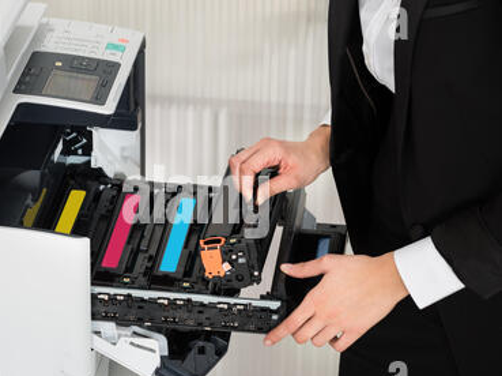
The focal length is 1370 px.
Input: Depth estimate for the printer control panel at [68, 78], please.
Output: Somewhere near 6.4 ft.
Input: How far into the scene is the white shirt cuff at [426, 273], counting from the camera?
Output: The depth is 5.6 ft.
Input: Judge whether the printer display screen at [71, 85] lies more than 9.6 ft away from the camera. True or false?
Output: False.
Input: checking depth order, the point at [393, 367] or the point at [460, 134] nearer the camera?
Output: Closer: the point at [460, 134]
Input: the depth at the point at [404, 164]?
Output: Estimated at 5.8 ft.
